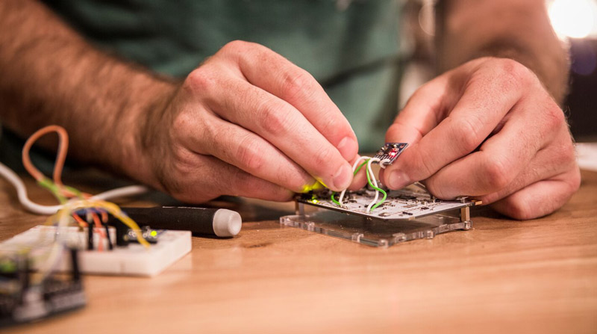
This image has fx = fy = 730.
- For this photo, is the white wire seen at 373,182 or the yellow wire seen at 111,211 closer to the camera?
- the yellow wire
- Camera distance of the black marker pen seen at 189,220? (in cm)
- 44.0 cm or so.
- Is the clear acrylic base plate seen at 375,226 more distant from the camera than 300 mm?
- Yes
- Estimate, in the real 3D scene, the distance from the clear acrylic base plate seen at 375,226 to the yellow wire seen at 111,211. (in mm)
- Somewhere around 159 mm.
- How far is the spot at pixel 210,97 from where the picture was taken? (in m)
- Maybe 0.474 m.
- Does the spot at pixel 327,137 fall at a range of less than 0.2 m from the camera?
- No
